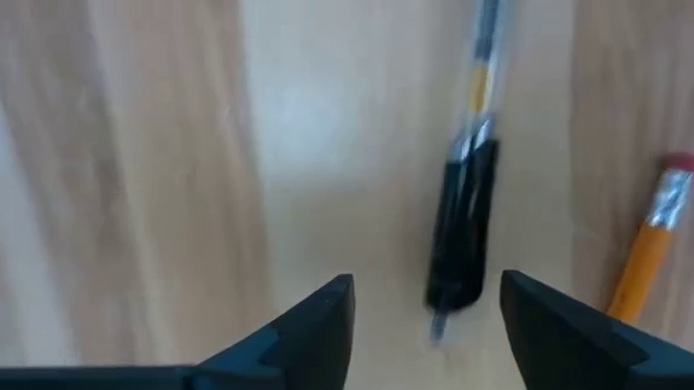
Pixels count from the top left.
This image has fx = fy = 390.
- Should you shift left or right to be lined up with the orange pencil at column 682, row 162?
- Right
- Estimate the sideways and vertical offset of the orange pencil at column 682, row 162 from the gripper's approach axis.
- Right 7.1cm, then up 3.4cm
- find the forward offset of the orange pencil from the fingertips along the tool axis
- 1.1cm
